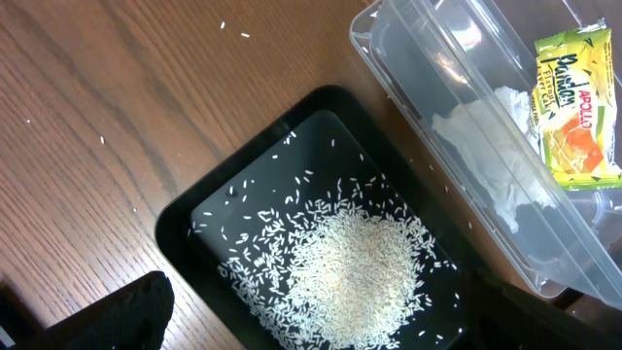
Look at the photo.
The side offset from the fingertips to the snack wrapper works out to 21 cm to the right.
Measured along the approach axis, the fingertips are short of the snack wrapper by 19 cm.
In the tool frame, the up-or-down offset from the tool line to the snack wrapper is 2 cm up.
